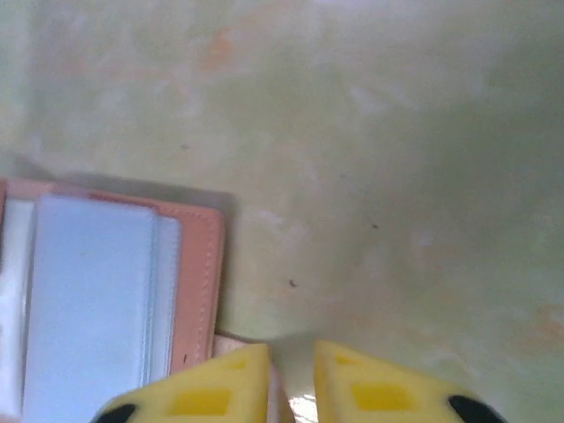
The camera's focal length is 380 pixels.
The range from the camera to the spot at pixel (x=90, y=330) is 0.132 metres.
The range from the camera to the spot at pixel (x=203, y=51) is 0.126 metres.
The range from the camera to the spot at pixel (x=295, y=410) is 0.114 metres.
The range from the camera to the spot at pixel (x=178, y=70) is 0.131 metres.
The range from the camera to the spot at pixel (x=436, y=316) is 0.099 metres.
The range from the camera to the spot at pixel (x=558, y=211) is 0.088 metres.
